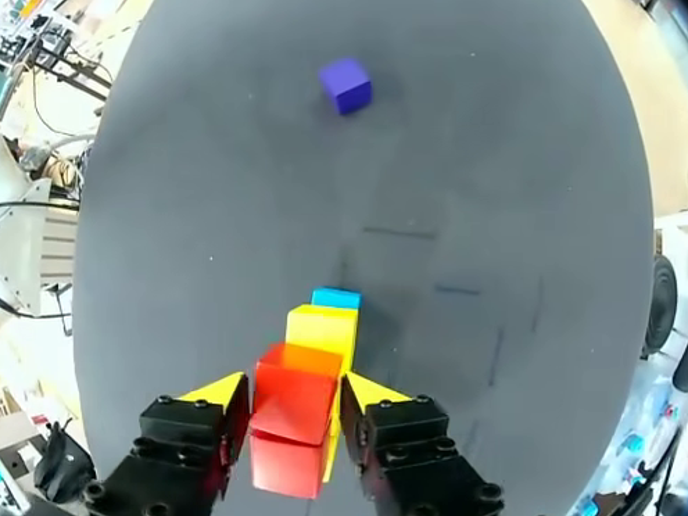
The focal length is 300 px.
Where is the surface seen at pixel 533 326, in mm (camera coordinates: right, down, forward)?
(155, 52, 196)

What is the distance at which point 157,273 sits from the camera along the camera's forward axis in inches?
9.15

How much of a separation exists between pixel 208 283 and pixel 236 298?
2.9cm

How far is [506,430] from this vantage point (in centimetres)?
19.4

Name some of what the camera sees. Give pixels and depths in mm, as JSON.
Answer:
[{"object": "red cube", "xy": [293, 389], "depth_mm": 95}]

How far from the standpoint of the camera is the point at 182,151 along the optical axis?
234mm

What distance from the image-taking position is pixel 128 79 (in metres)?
0.250

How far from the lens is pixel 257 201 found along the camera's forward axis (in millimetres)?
223

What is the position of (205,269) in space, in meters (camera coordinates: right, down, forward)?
(-0.115, 0.009, 0.227)

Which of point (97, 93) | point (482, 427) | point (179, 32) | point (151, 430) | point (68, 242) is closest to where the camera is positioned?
point (151, 430)

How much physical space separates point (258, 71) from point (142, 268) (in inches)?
8.72

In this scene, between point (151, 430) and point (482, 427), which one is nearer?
point (151, 430)

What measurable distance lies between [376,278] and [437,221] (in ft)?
0.203

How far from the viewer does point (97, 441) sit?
0.797ft

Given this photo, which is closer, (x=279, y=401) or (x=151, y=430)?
(x=151, y=430)

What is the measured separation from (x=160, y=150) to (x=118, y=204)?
7.7 cm

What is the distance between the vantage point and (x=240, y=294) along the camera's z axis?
222mm

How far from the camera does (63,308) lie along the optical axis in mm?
741
